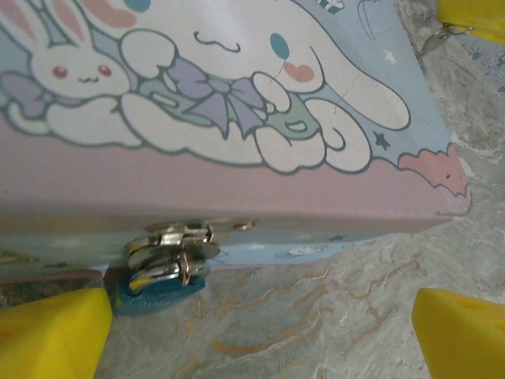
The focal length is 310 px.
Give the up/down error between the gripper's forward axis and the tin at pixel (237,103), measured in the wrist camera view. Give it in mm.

60 up

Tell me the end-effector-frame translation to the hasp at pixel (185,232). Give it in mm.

15 left; 37 up; 16 back

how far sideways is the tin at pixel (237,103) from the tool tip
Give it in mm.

5 left

